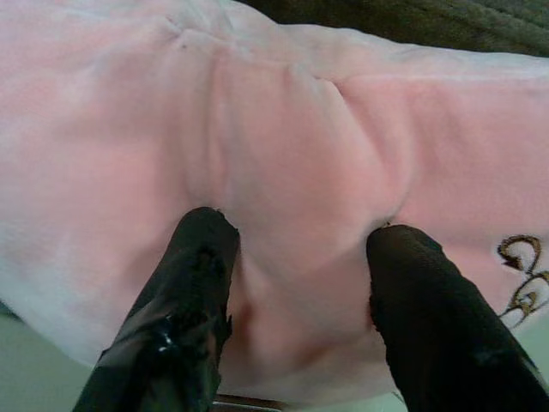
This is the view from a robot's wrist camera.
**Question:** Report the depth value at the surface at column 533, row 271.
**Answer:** Roughly 0.106 metres.

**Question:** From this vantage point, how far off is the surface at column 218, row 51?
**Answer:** Roughly 0.088 metres.

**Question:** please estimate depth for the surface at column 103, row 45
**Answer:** Roughly 0.098 metres.

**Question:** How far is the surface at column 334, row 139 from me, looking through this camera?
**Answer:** Roughly 0.085 metres.

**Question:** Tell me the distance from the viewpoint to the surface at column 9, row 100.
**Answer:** Roughly 0.099 metres.

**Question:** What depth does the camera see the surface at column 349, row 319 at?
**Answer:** Roughly 0.094 metres.

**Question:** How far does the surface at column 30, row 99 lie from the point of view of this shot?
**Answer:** Roughly 0.098 metres.

